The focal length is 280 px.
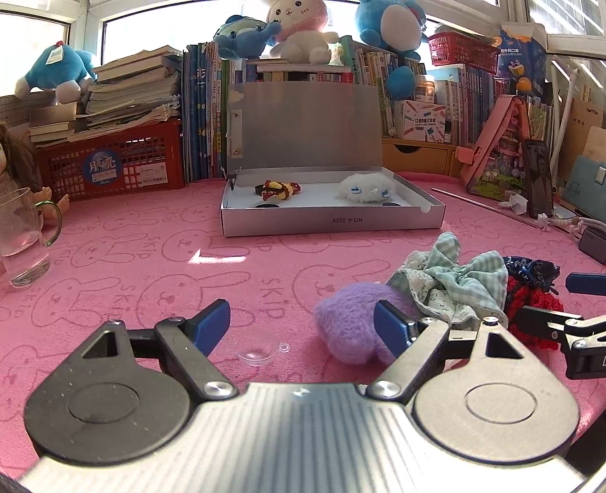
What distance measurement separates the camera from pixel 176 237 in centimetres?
33.0

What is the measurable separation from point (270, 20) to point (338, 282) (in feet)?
2.163

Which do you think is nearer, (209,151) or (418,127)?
(209,151)

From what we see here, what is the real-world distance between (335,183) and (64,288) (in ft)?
1.583

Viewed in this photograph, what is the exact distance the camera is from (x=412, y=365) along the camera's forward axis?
0.225ft

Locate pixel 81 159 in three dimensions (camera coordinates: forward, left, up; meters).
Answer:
(0.458, 0.478, 0.170)

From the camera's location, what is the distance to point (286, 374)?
0.163 metres

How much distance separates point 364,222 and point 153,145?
432mm

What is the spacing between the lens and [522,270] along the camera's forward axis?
181mm

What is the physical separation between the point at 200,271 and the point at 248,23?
583 millimetres

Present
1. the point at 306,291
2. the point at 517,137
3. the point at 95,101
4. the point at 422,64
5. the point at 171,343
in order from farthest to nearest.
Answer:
the point at 422,64 > the point at 517,137 > the point at 95,101 > the point at 306,291 > the point at 171,343

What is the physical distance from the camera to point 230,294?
23.4cm

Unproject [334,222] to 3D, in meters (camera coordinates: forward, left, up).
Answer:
(0.339, -0.037, 0.019)

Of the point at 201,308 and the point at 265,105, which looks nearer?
the point at 201,308

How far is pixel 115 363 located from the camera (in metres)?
0.060

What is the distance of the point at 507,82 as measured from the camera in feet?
1.888

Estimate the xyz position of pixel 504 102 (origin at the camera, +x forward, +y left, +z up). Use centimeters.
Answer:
(44.9, -44.0, 29.5)

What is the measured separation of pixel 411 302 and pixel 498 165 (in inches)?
20.92

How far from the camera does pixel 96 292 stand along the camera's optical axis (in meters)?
0.220

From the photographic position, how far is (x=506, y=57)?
58.6cm

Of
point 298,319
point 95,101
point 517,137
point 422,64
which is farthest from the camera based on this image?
point 422,64

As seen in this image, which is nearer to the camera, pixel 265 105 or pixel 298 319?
pixel 298 319

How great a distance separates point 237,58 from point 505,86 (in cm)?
74.2
